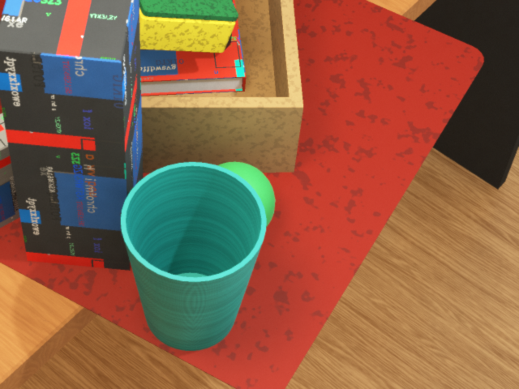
Work out how far the cup @ (x=192, y=241) is from the spot at pixel (x=307, y=298). (in metres)
Answer: They're about 0.091 m apart.
which of the spot at pixel (x=367, y=153) and the spot at pixel (x=160, y=356) does the camera see from farther away
Answer: The spot at pixel (x=160, y=356), it's more distant.
need distance the spot at pixel (x=160, y=356) to the spot at pixel (x=133, y=164)
(in metres)
Answer: Somewhere around 0.779 m.
